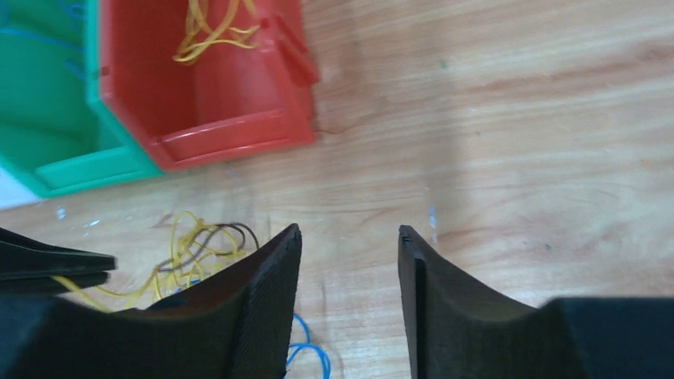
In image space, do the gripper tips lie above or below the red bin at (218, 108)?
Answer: below
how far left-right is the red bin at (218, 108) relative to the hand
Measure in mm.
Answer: 113 left
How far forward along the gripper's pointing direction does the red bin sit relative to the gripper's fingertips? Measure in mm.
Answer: 158
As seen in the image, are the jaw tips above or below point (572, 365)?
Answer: above
